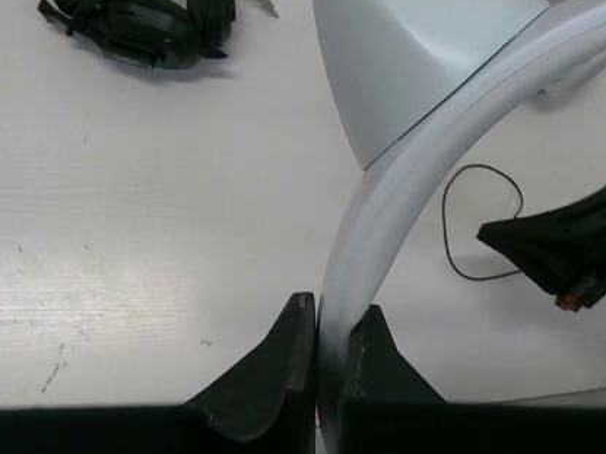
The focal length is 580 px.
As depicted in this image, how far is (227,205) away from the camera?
55.0 centimetres

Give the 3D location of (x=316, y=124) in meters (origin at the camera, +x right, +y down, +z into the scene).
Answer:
(0.014, -0.103, 0.588)

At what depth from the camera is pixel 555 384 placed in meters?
0.589

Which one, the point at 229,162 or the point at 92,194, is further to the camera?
the point at 229,162

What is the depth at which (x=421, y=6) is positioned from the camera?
0.110 m

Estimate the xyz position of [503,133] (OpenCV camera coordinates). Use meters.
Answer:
(0.228, -0.107, 0.637)

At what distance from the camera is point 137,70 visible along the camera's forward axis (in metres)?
0.559

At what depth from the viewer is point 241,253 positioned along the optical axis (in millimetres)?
544

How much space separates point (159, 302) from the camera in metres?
0.519

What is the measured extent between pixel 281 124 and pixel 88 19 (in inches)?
7.48

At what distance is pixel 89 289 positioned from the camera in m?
0.509

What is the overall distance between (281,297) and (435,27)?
45.0cm

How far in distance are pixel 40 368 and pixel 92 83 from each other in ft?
0.835

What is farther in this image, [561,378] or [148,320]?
[561,378]

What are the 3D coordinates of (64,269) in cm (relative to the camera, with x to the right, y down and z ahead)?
(-20.1, 3.6, 50.8)

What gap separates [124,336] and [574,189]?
1.671ft

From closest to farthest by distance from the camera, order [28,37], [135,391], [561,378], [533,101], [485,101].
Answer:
[485,101], [135,391], [28,37], [561,378], [533,101]

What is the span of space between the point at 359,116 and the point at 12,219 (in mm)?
461

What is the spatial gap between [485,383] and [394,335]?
111 millimetres

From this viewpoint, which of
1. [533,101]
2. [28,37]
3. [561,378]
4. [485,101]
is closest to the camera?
[485,101]

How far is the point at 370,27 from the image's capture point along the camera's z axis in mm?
114

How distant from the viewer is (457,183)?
0.610 metres

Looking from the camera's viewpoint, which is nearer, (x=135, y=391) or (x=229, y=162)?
(x=135, y=391)
